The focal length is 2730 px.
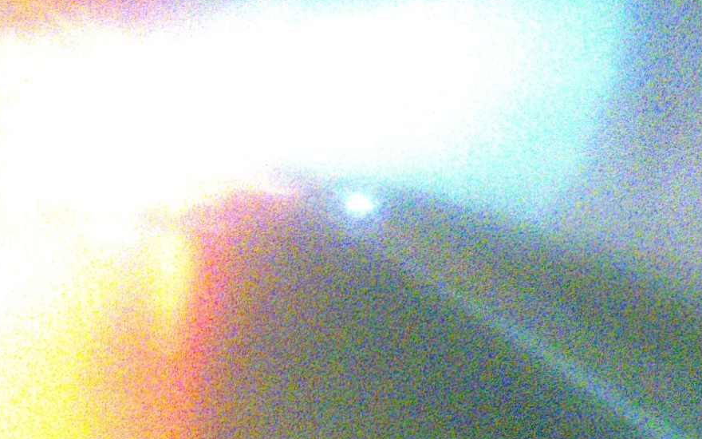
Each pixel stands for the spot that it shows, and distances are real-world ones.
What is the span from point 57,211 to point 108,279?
0.98 m

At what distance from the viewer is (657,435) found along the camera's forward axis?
39.9 ft

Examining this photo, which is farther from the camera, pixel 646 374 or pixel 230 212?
pixel 230 212

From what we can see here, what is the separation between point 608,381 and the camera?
14.4 meters

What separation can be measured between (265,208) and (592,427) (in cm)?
1851

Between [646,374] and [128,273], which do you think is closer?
[646,374]

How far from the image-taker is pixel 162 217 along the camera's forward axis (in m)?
31.2

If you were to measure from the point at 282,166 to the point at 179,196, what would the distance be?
4.05ft

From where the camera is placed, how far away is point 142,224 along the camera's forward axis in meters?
31.1

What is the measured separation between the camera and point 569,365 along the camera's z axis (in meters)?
15.4

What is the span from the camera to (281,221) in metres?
31.3

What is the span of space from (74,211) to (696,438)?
63.7 feet

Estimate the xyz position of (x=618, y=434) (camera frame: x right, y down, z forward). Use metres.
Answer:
(1.22, 0.97, 12.56)

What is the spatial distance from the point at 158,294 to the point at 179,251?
558mm

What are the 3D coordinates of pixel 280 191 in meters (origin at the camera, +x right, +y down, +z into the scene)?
(-0.81, -0.31, 31.16)

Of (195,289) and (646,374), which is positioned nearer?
(646,374)

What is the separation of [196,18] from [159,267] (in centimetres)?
286

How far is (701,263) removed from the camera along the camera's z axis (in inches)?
751

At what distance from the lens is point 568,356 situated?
15.8 meters

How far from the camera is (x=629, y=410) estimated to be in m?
13.2

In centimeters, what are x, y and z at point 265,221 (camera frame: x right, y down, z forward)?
(-98, 2, 3128)
